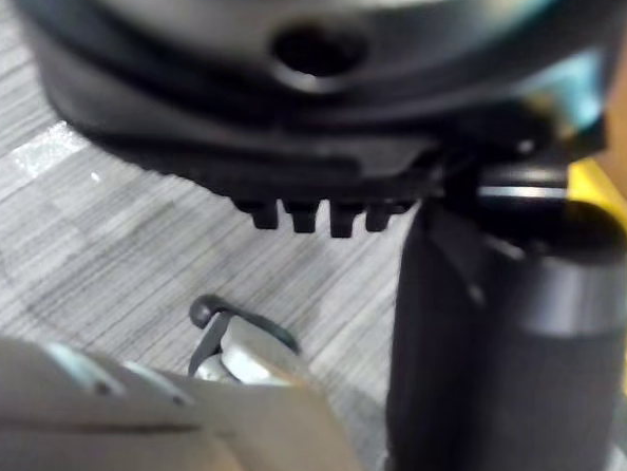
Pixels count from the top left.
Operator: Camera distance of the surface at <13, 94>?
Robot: The surface at <13, 94> sits about 54.7 cm away.
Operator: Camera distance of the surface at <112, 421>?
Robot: The surface at <112, 421> sits about 6.2 cm away.
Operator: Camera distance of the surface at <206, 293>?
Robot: The surface at <206, 293> sits about 54.9 cm away.
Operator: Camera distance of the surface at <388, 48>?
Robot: The surface at <388, 48> sits about 4.0 cm away.
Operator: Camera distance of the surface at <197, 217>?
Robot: The surface at <197, 217> sits about 56.2 cm away.
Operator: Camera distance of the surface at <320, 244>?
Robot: The surface at <320, 244> sits about 59.2 cm away.
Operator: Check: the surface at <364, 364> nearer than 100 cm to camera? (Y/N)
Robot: Y
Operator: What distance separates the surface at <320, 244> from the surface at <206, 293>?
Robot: About 22.0 cm, straight-line.
